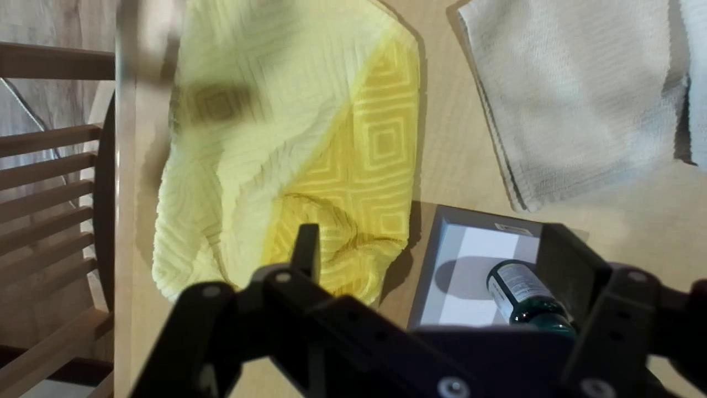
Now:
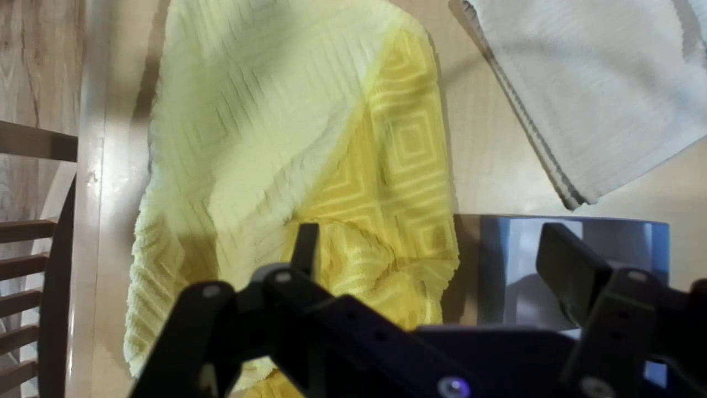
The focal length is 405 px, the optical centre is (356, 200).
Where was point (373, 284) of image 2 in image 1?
[332, 256]
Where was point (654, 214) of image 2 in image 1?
[585, 224]
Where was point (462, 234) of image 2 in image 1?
[416, 221]
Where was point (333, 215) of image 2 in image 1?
[313, 192]
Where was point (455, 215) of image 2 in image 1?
[414, 204]
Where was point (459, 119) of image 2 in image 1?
[435, 122]
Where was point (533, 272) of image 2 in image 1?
[471, 256]
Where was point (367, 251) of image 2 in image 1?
[332, 230]
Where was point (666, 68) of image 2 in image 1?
[640, 101]
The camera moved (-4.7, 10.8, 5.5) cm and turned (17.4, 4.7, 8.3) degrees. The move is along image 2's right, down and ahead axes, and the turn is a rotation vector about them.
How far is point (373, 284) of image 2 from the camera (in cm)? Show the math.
Same point in image 1: (332, 256)
Lens distortion: small
Without the rotation = (332, 256) rotated by (-17.4, -4.7, -8.3) degrees = (313, 398)
Disparity in y = 398 - 284 = 114 px
Pixels from centre = 398 - 200 = 198 px
Depth = (focal length * move down - pixels from centre * move ahead) / disparity = (405 * 10.8 - 198 * 5.5) / 114 = (4374 - 1089) / 114 = 3285 / 114 = 28.8 cm
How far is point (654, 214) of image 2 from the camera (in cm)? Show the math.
Same point in image 1: (585, 224)
Lens distortion: small
Without the rotation = (585, 224) rotated by (-17.4, -4.7, -8.3) degrees = (564, 317)
Disparity in y = 317 - 214 = 103 px
Pixels from centre = 317 - 200 = 117 px
Depth = (focal length * move down - pixels from centre * move ahead) / disparity = (405 * 10.8 - 117 * 5.5) / 103 = (4374 - 643.5) / 103 = 3730.5 / 103 = 36.2 cm
